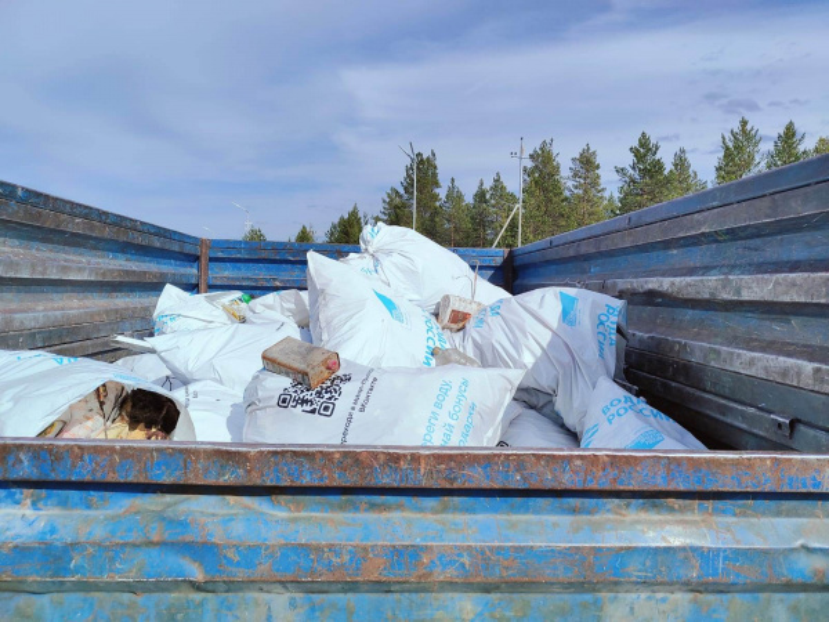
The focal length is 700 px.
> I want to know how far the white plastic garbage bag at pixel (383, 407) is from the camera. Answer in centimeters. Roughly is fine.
It's 211 centimeters away.
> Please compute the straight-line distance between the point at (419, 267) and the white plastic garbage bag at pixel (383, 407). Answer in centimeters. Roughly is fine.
Best guess: 171 centimeters.
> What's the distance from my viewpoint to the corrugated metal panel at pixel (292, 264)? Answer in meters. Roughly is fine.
I'd estimate 4.59 meters.
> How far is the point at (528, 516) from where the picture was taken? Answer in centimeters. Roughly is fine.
Around 172 centimeters.
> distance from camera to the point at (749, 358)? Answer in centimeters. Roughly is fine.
The depth is 219 centimeters.
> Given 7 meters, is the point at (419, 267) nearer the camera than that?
yes
